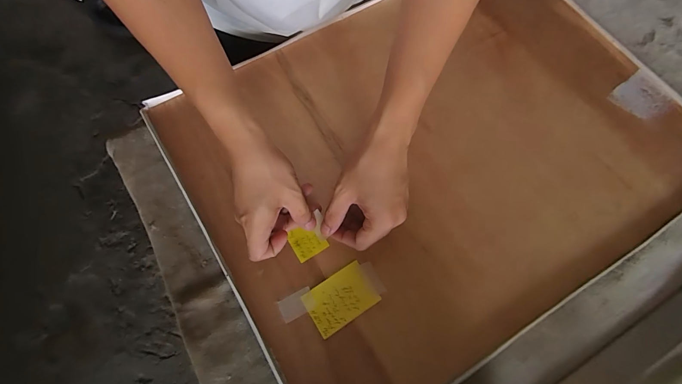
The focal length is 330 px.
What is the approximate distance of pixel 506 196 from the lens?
0.433 metres

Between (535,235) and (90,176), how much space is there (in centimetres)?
139.7

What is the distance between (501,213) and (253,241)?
304mm

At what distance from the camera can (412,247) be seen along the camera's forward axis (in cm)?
39.9

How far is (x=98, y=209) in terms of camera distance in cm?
115.8

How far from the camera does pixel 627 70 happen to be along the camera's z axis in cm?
47.4

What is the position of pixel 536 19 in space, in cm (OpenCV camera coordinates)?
(28.8, -25.6, 50.6)

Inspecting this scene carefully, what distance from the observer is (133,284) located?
1080 millimetres

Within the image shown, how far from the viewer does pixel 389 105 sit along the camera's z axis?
32.1cm

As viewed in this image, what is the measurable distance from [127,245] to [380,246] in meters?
1.089

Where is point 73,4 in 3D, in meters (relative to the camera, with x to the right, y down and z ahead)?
(-1.199, -0.839, 1.431)

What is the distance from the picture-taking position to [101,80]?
132.5 centimetres

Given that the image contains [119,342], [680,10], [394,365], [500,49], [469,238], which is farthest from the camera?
[119,342]

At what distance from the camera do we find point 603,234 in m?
0.411

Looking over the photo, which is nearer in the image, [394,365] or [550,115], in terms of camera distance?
[394,365]

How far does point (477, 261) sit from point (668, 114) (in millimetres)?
329

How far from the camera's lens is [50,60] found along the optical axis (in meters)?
1.414

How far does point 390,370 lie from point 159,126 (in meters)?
0.400

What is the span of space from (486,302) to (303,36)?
1.363ft

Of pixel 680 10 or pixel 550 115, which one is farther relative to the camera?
pixel 680 10

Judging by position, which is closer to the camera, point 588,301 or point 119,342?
point 588,301

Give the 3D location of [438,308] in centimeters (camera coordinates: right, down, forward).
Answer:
(10.7, 12.9, 37.5)

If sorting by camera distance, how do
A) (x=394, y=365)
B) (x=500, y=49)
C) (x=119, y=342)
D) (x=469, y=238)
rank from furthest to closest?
(x=119, y=342), (x=500, y=49), (x=469, y=238), (x=394, y=365)
